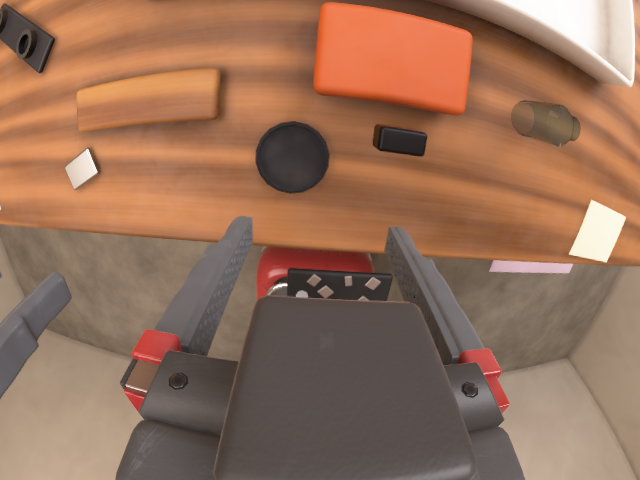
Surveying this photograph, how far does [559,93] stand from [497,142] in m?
0.116

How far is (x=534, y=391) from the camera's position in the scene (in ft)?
4.893

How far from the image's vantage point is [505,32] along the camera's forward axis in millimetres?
191

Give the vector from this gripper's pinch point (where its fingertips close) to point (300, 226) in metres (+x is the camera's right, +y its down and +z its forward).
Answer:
(-0.020, -0.010, 0.123)

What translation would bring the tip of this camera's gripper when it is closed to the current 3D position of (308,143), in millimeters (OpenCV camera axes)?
(-11, -86, 84)

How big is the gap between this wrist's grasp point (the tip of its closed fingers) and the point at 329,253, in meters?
0.848

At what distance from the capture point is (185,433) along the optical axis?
41 mm

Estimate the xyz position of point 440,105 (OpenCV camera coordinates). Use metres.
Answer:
(0.098, -0.109, 0.199)

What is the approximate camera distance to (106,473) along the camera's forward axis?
2.702ft

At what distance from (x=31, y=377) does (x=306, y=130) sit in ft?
8.244

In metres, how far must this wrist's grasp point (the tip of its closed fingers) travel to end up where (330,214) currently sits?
0.119

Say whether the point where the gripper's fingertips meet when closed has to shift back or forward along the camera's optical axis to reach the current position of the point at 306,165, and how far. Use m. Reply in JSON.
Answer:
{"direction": "forward", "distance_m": 0.093}

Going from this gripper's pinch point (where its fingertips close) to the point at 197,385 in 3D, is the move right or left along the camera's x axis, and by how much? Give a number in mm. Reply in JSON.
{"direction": "left", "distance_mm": 27}

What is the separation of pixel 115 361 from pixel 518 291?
2.636 m

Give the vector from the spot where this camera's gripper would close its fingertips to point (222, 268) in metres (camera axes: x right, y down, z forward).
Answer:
(-0.040, 0.015, -0.056)

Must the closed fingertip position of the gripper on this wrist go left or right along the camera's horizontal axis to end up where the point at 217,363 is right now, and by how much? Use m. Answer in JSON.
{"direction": "left", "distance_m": 0.024}

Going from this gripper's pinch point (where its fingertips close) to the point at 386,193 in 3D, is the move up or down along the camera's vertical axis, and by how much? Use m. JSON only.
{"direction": "up", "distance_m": 0.043}

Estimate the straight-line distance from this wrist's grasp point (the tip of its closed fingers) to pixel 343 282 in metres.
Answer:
0.156

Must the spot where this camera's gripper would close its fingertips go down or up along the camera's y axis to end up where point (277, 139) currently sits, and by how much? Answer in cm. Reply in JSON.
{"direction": "up", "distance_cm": 9.0}

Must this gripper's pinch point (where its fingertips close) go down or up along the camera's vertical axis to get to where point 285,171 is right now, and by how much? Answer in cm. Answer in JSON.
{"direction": "up", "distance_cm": 6.2}
